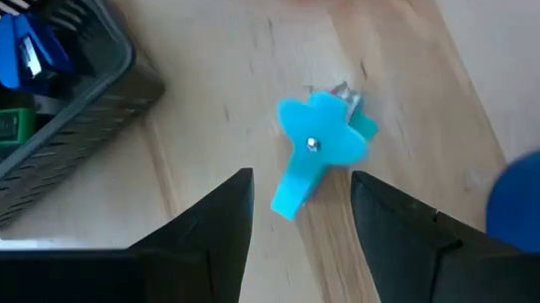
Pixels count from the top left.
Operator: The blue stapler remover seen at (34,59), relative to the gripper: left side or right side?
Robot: I'd say left.
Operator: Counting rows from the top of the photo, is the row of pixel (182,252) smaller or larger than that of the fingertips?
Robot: The row number is larger for pixel (182,252).
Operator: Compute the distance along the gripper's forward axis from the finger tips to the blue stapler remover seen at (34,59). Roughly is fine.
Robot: 61 millimetres or so.
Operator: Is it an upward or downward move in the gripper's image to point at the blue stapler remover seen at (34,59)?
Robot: Up, in its own frame.
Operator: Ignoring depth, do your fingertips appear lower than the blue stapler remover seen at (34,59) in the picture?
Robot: Yes.
